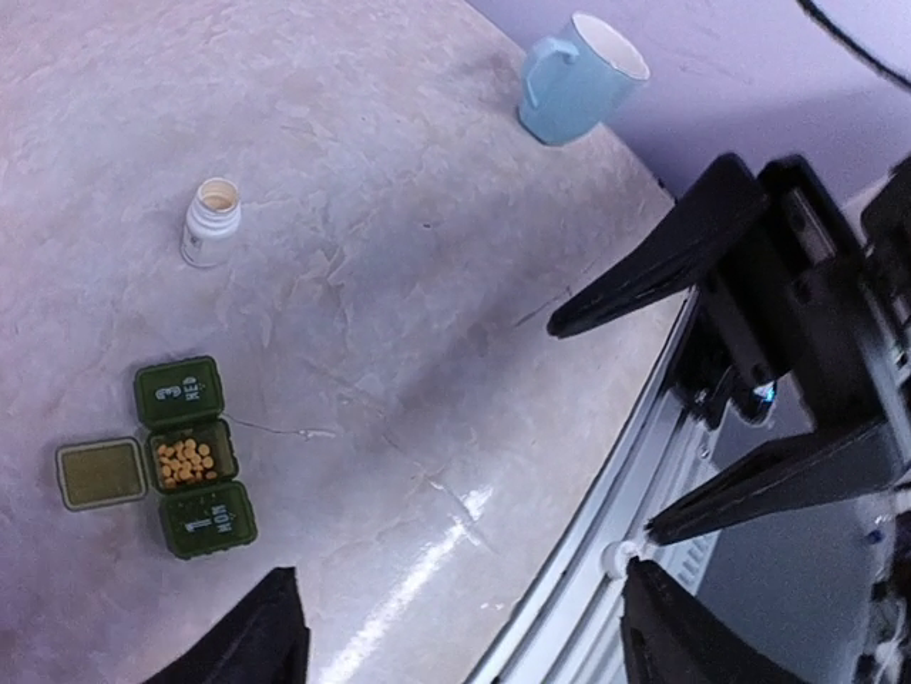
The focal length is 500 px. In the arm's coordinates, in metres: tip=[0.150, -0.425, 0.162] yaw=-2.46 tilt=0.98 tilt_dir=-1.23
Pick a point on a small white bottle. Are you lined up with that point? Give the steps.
Small white bottle: pixel (214, 214)
Going straight down, the gripper lands at: (319, 574)
Offset right in the picture ≈ -0.076 m
Offset up in the picture ≈ 0.157 m
Picture right, in the arm's axes = (cos(yaw), sin(yaw)) = (cos(-2.46), sin(-2.46)) = (-0.777, -0.630)
Picture up, in the arm's axes = (-sin(yaw), cos(yaw)) = (0.630, -0.777)
Move = offset right · picture right + offset up · picture up = -0.076 · (-0.777, -0.630) + 0.157 · (0.630, -0.777) = (0.158, -0.074) m
Goal = tip + move = (0.150, -0.425) + (0.158, -0.074) = (0.308, -0.499) m
Distance to move = √(0.158² + (-0.074)²) = 0.174 m
Lined up (within 0.02 m)? 0.174 ≥ 0.02, so no
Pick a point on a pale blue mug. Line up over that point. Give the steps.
Pale blue mug: pixel (580, 74)
Going straight down, the gripper lands at: (319, 574)
Offset right in the picture ≈ 0.148 m
Offset up in the picture ≈ 0.349 m
Picture right, in the arm's axes = (cos(yaw), sin(yaw)) = (cos(-2.46), sin(-2.46)) = (-0.777, -0.630)
Picture up, in the arm's axes = (-sin(yaw), cos(yaw)) = (0.630, -0.777)
Move = offset right · picture right + offset up · picture up = 0.148 · (-0.777, -0.630) + 0.349 · (0.630, -0.777) = (0.105, -0.364) m
Goal = tip + move = (0.150, -0.425) + (0.105, -0.364) = (0.255, -0.789) m
Distance to move = √(0.105² + (-0.364)²) = 0.379 m
Lined up already (within 0.02 m)? 0.379 ≥ 0.02, so no
